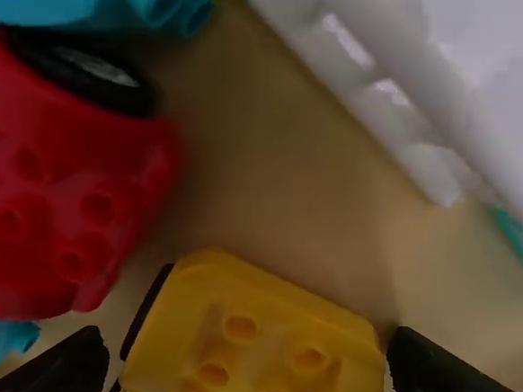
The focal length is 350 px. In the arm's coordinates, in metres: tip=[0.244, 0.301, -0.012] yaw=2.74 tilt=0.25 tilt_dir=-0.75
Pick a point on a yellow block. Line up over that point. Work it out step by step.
Yellow block: pixel (244, 328)
Spot straight below the gripper: (244, 346)
Error right in the image ~ 0.002 m
Error up in the image ~ 0.013 m
Image right, in the arm's axes = (cos(yaw), sin(yaw)) = (cos(2.74), sin(2.74)) = (-0.920, 0.391)
Image up, in the arm's axes = (-sin(yaw), cos(yaw)) = (-0.391, -0.920)
Move = error right * image right + error up * image up = 0.002 * (-0.920, 0.391) + 0.013 * (-0.391, -0.920) = (-0.007, -0.011) m
New position = tip + move = (0.244, 0.301) + (-0.007, -0.011) = (0.237, 0.290) m
Distance to move = sqrt((-0.007)**2 + (-0.011)**2) = 0.013 m
Already lined up (within 0.02 m)? 0.013 < 0.02, so yes
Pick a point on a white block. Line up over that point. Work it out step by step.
White block: pixel (357, 67)
Spot straight below the gripper: (244, 346)
Error right in the image ~ 0.023 m
Error up in the image ~ 0.069 m
Image right, in the arm's axes = (cos(yaw), sin(yaw)) = (cos(2.74), sin(2.74)) = (-0.920, 0.391)
Image up, in the arm's axes = (-sin(yaw), cos(yaw)) = (-0.391, -0.920)
Move = error right * image right + error up * image up = 0.023 * (-0.920, 0.391) + 0.069 * (-0.391, -0.920) = (-0.048, -0.054) m
New position = tip + move = (0.244, 0.301) + (-0.048, -0.054) = (0.196, 0.247) m
Distance to move = sqrt((-0.048)**2 + (-0.054)**2) = 0.072 m
Already lined up (within 0.02 m)? 0.072 >= 0.02, so no
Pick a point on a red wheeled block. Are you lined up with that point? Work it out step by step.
Red wheeled block: pixel (39, 199)
Spot straight below the gripper: (244, 346)
Error right in the image ~ -0.045 m
Error up in the image ~ 0.042 m
Image right, in the arm's axes = (cos(yaw), sin(yaw)) = (cos(2.74), sin(2.74)) = (-0.920, 0.391)
Image up, in the arm's axes = (-sin(yaw), cos(yaw)) = (-0.391, -0.920)
Move = error right * image right + error up * image up = -0.045 * (-0.920, 0.391) + 0.042 * (-0.391, -0.920) = (0.025, -0.056) m
New position = tip + move = (0.244, 0.301) + (0.025, -0.056) = (0.269, 0.245) m
Distance to move = sqrt(0.025**2 + (-0.056)**2) = 0.061 m
Lined up (within 0.02 m)? 0.061 >= 0.02, so no
